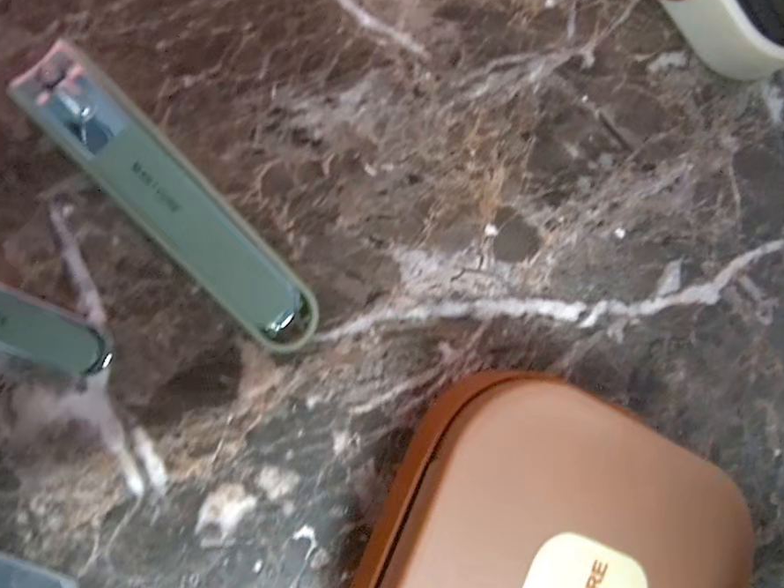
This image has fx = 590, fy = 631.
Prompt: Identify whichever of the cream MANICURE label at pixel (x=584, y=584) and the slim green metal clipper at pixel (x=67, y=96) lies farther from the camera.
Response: the cream MANICURE label

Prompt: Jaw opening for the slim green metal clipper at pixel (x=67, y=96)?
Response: 1.9 cm

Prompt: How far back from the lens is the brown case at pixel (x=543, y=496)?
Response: 15.7 cm

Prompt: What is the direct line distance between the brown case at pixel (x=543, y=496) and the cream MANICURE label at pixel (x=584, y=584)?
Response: 2.7 cm

